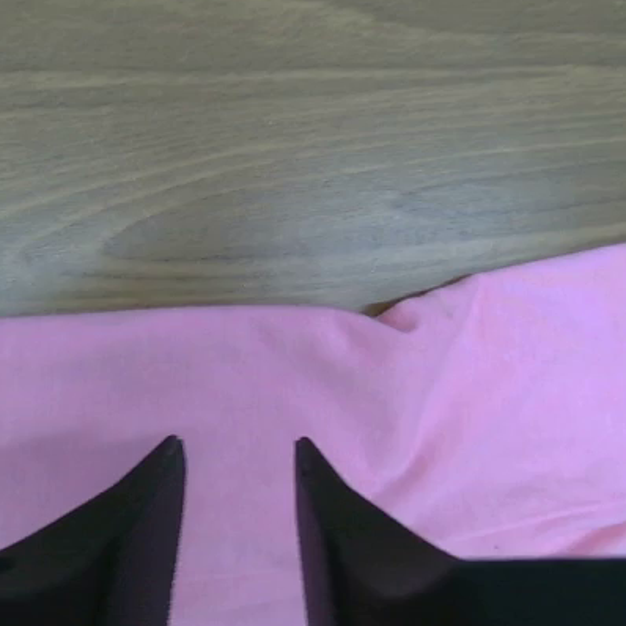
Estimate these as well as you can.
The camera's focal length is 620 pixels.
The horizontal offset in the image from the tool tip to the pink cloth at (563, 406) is 12 centimeters to the right.
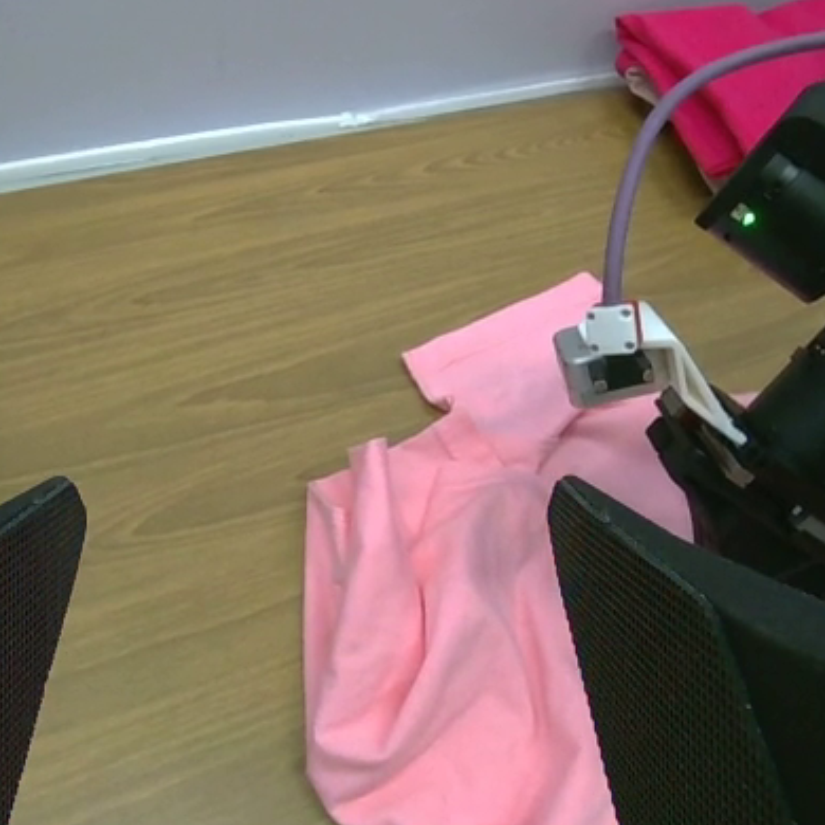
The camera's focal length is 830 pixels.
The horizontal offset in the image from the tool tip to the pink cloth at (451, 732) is 6 centimeters to the right.
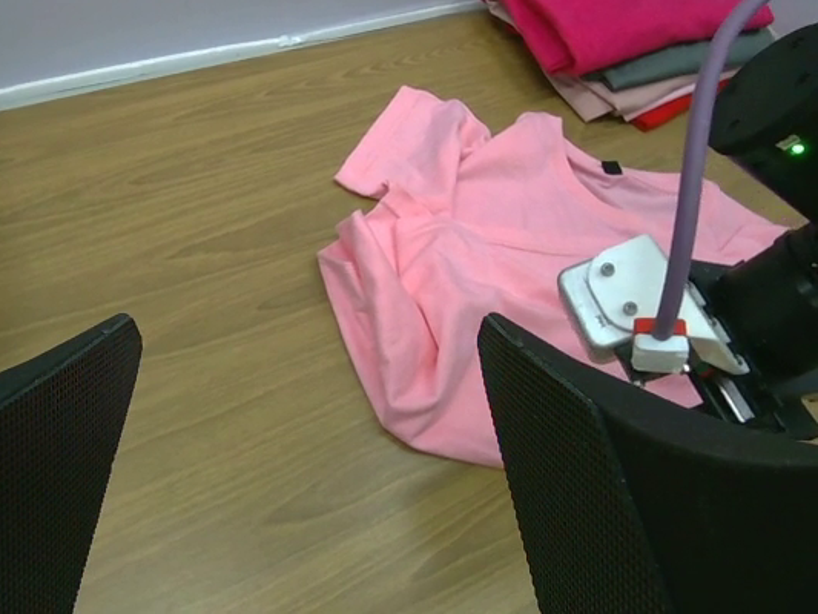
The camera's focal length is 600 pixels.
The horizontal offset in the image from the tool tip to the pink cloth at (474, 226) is 13 centimeters to the right.
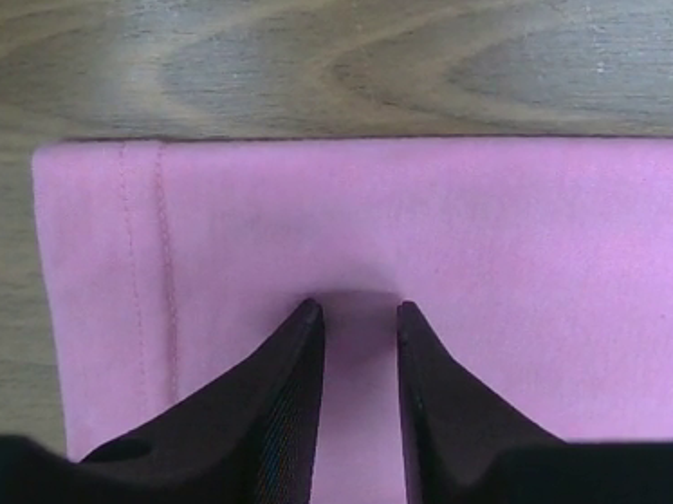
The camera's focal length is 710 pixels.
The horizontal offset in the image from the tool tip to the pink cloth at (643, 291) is 6 centimeters to the right.
